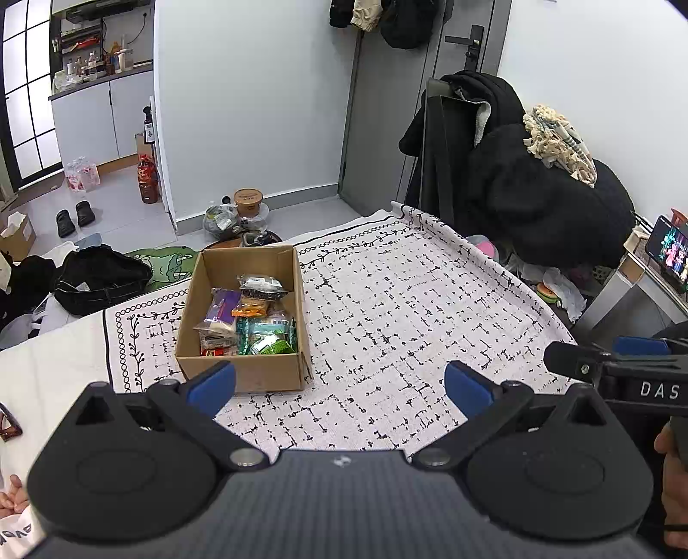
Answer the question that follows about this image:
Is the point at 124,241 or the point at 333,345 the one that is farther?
the point at 124,241

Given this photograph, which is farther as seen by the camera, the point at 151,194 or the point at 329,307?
the point at 151,194

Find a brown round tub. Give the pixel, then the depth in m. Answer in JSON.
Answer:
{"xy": [248, 201], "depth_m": 1.367}

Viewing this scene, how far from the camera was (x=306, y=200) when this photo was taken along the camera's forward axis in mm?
1725

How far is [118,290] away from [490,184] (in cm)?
114.1

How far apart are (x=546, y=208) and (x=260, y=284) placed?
0.571m

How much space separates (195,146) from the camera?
47.76 inches

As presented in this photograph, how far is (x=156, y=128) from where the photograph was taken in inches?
44.30

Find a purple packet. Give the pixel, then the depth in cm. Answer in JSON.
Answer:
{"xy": [224, 304], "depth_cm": 44.4}

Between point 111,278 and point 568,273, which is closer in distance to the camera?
point 568,273

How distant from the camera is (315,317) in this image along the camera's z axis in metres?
0.518

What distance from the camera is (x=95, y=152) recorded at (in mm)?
1720

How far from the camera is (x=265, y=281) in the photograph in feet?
1.522

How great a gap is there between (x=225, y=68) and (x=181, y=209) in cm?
69.0

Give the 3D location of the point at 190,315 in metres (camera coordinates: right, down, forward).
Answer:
(-0.201, 0.039, 0.394)

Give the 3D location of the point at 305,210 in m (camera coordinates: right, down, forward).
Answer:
(-0.194, -0.409, 1.673)

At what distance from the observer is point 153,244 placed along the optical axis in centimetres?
133.1

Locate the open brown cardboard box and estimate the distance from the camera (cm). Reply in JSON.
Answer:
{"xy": [244, 369], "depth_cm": 35.6}

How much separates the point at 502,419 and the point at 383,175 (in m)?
1.514

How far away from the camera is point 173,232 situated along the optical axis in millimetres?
1401
